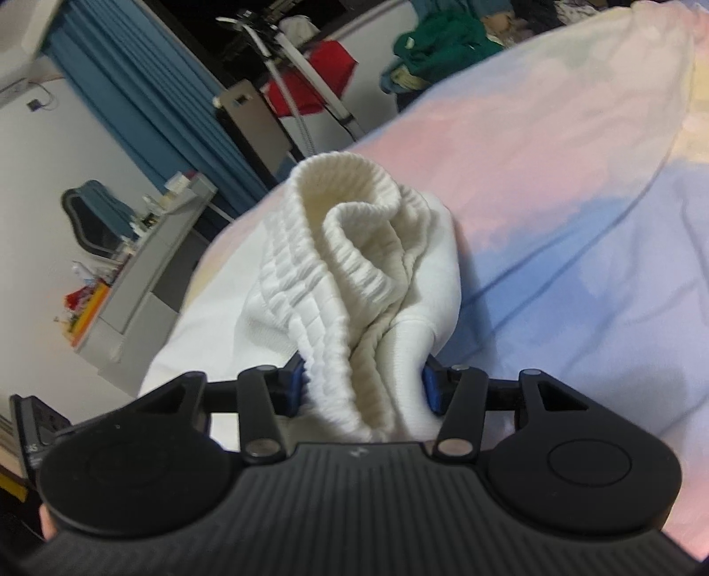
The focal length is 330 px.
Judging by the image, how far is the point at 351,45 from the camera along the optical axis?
139.1cm

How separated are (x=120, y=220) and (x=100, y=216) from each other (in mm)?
141

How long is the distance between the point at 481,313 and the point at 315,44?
1376 mm

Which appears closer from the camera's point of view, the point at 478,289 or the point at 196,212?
the point at 478,289

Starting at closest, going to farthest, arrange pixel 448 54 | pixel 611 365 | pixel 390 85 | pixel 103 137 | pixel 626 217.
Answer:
pixel 611 365 → pixel 626 217 → pixel 448 54 → pixel 390 85 → pixel 103 137

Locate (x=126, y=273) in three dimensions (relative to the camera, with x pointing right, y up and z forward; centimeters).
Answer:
(-103.4, 2.5, 120.1)

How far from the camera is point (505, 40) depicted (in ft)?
3.199

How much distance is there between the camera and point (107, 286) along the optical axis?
1.142 m

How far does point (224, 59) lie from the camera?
1687 millimetres

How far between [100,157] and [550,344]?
241.9 cm

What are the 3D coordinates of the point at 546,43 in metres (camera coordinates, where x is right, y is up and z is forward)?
(0.322, 0.408, 0.394)

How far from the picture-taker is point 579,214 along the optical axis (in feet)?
0.687

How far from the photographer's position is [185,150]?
1.770 meters

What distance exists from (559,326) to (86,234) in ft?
6.612

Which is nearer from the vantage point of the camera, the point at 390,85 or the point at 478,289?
the point at 478,289

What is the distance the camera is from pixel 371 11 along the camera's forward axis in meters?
1.256

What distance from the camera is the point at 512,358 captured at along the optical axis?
18.4cm
